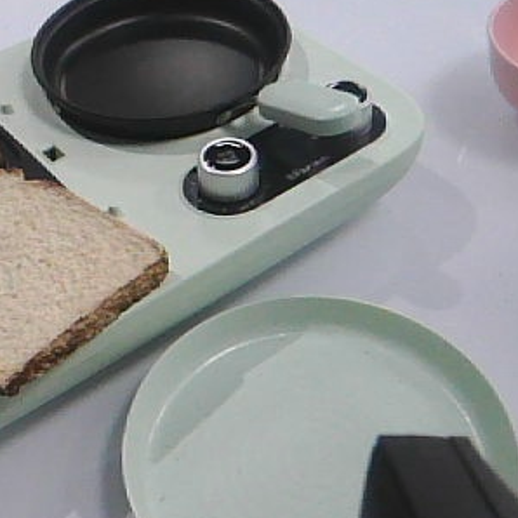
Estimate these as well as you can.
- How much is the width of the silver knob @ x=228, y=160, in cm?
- About 3.2 centimetres, judging by the image.
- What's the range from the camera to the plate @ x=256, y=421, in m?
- Approximately 0.433 metres.
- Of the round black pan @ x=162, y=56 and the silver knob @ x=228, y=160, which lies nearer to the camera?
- It's the silver knob.
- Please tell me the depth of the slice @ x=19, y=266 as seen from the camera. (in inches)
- The slice @ x=19, y=266 sits about 17.0 inches away.
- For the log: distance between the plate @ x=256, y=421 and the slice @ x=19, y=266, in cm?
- Best guess: 14.4 centimetres.
